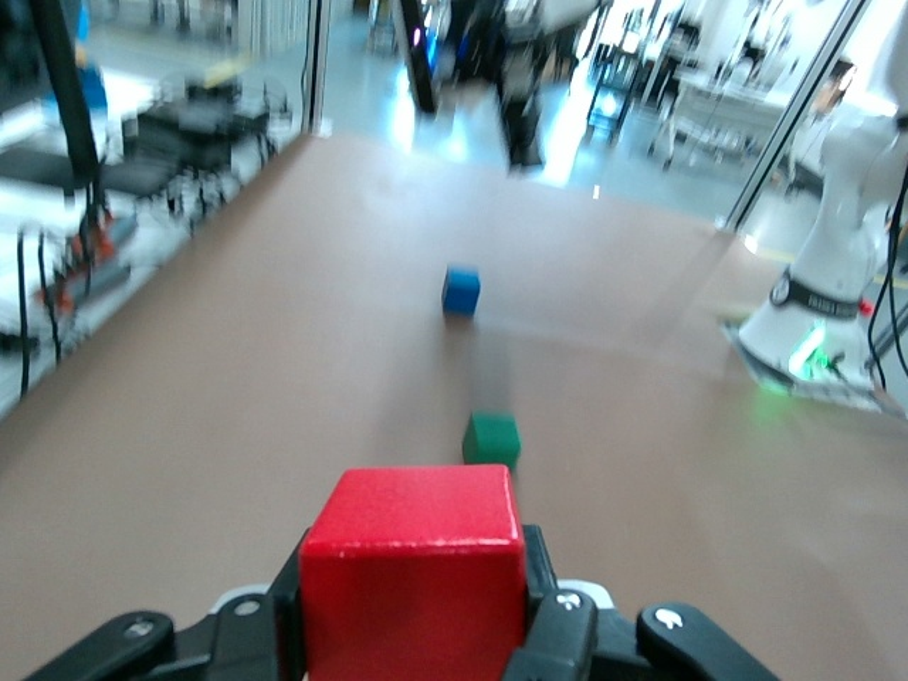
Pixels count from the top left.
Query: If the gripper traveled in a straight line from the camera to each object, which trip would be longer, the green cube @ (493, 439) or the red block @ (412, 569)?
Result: the green cube
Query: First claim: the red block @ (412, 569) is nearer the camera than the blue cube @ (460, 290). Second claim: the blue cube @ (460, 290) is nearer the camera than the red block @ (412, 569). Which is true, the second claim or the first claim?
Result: the first claim
